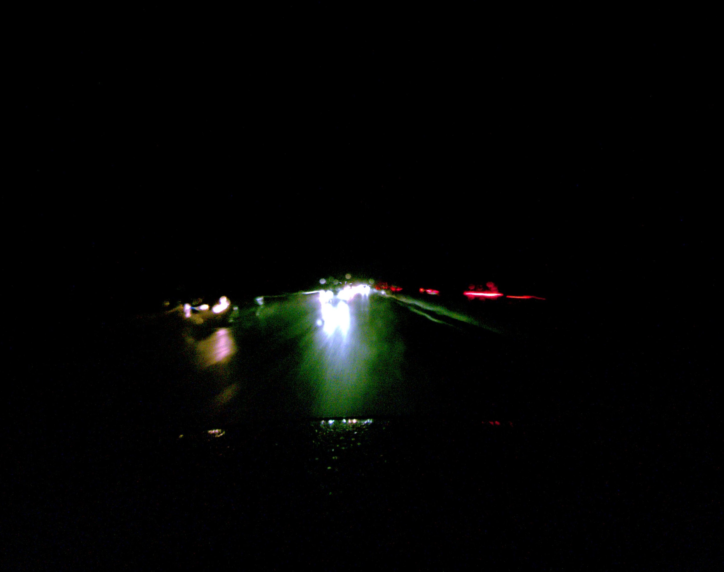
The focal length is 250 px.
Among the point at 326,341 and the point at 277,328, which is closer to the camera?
the point at 326,341

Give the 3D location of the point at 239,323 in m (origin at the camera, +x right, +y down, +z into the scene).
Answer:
(-6.32, 1.78, 12.96)

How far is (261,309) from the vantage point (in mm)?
15848

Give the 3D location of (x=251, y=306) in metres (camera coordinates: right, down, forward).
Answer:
(-6.36, 1.00, 14.41)

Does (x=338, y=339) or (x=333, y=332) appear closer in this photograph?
(x=338, y=339)

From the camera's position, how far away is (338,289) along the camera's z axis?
30484 millimetres

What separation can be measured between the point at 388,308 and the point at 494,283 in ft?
207

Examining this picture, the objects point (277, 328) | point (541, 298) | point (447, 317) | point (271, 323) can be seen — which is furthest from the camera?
point (541, 298)

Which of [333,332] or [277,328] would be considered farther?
[277,328]

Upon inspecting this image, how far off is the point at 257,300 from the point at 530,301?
61.2 ft

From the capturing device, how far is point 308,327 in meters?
10.9

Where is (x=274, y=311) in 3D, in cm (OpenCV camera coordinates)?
(-668, 168, 1906)

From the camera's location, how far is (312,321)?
13047 mm

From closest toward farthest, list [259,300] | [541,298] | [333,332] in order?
[333,332] < [259,300] < [541,298]

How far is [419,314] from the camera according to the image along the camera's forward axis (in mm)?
13832

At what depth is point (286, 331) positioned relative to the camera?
397 inches

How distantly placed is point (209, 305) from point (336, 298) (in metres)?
17.4

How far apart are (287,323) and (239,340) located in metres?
3.96

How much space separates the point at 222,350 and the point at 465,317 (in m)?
7.47

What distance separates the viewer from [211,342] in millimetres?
8446

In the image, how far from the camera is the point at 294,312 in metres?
17.3

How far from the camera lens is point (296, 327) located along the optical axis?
10.9m

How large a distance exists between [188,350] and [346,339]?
180 inches
